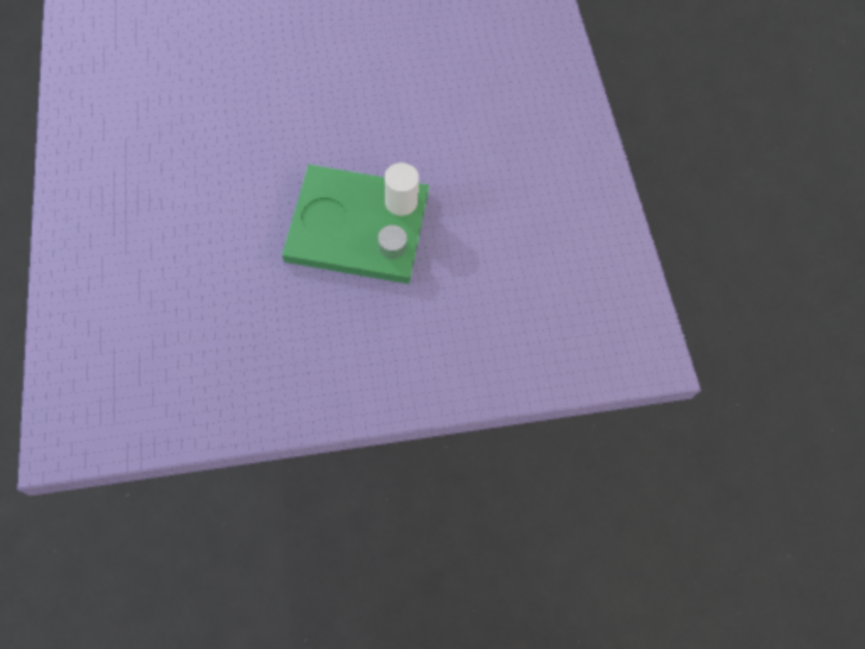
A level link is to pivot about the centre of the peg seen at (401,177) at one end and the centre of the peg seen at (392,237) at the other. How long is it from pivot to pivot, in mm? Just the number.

58

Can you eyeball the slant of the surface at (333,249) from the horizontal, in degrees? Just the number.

0

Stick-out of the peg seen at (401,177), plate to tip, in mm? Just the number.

46

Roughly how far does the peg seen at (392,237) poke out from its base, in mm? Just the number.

19

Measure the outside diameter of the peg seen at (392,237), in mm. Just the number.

29

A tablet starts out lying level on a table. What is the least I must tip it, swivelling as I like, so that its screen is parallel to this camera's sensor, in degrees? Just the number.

24

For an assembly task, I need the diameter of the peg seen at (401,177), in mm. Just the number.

35

